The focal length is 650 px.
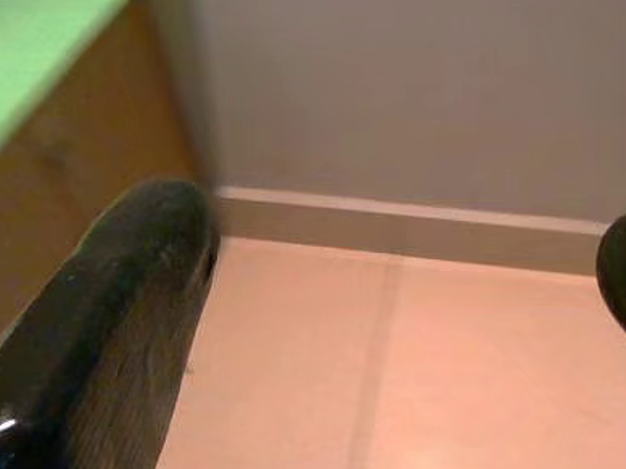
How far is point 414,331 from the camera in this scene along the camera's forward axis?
0.920 meters

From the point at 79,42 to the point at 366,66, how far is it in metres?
0.370

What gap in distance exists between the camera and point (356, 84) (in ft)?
2.709

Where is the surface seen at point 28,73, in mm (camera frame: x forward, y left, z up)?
(505, 213, 122)

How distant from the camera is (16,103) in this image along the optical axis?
482 mm

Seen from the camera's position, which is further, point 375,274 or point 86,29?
point 375,274

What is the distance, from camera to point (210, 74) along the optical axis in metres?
0.879

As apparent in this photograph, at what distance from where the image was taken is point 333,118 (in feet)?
2.870

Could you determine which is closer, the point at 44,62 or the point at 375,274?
the point at 44,62

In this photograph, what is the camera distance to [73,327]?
2.54 inches

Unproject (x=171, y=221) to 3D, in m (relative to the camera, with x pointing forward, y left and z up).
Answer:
(0.084, 0.018, 0.002)

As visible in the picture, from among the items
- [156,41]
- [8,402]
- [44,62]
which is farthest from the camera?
[156,41]

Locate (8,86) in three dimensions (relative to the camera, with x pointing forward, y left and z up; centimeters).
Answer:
(49.6, 22.2, 11.0)

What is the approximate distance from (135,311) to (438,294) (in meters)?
0.913

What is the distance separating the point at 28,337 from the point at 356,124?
2.719 ft

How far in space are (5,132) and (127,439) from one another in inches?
18.19

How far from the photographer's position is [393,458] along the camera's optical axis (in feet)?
2.689

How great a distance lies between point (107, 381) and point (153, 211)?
0.027 metres

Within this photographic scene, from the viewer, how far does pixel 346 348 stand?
3.008 feet

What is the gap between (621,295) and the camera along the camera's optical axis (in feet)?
0.306

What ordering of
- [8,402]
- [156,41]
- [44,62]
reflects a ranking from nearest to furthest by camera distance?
[8,402] < [44,62] < [156,41]

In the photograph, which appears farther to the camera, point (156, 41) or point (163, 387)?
point (156, 41)

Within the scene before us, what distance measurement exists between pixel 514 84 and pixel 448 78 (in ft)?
0.265
